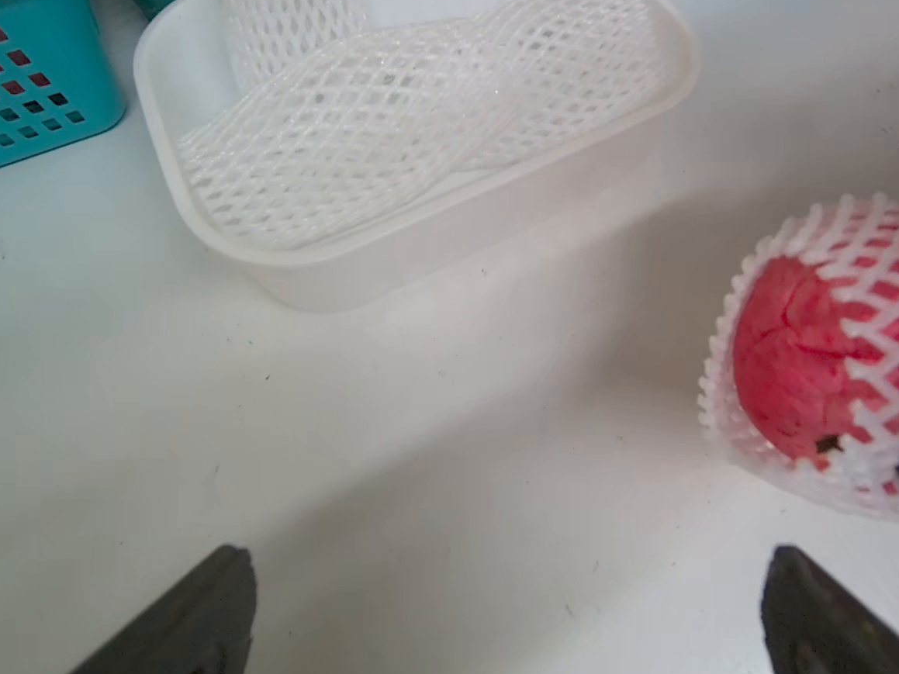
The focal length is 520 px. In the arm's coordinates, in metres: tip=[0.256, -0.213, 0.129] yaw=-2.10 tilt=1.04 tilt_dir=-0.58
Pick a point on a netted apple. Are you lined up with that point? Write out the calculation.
Netted apple: at (790, 361)
Spot straight below the gripper: (481, 600)
Offset right in the picture: about 0.089 m
Offset up in the picture: about 0.056 m
Picture right, in the arm's axes = (cos(yaw), sin(yaw)) = (cos(-2.10), sin(-2.10)) = (-0.505, -0.863)
Picture up, in the arm's axes = (-sin(yaw), cos(yaw)) = (0.863, -0.505)
Move = offset right * picture right + offset up * picture up = 0.089 * (-0.505, -0.863) + 0.056 * (0.863, -0.505) = (0.003, -0.105) m
New position = tip + move = (0.256, -0.213) + (0.003, -0.105) = (0.259, -0.318) m
Distance to move = sqrt(0.003^2 + (-0.105)^2) = 0.105 m
Lined up (within 0.02 m)? 0.105 >= 0.02, so no
